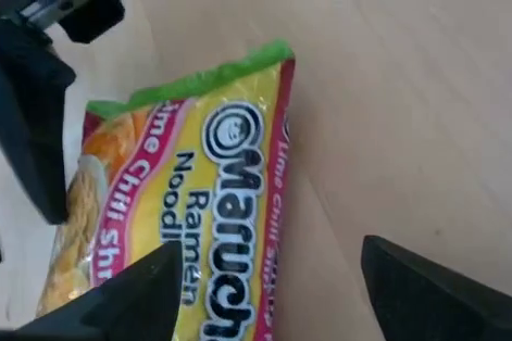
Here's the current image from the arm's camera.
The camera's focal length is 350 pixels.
Q: on the wrist cam picture how far up or down is the packet seen at 195,206 from where the fingers aim
Report lengths in cm. Use signs: + is up.
A: 1.0
Q: How far past the fingertips, in the pointing direction, is the packet seen at 195,206, in cm?
A: 1.3
Q: In the photo, does the packet seen at 195,206 appear to the left of the hand?
A: Yes.
